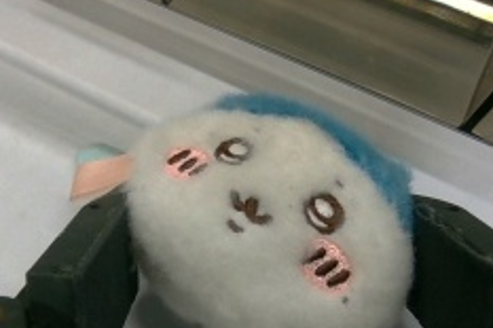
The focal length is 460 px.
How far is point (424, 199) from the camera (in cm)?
9.0
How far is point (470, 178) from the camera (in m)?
0.127
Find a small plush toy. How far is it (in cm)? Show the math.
Location: (269, 233)
Opposite edges: (135, 144), (404, 304)
Span in pixels = √((404 - 135)² + (304 - 144)²) = 313 px
True span ≈ 5.4 cm
Distance from the camera = focal length · true span / span in pixels = 460 · 5.4 / 313 = 7.9 cm
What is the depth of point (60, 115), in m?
0.133
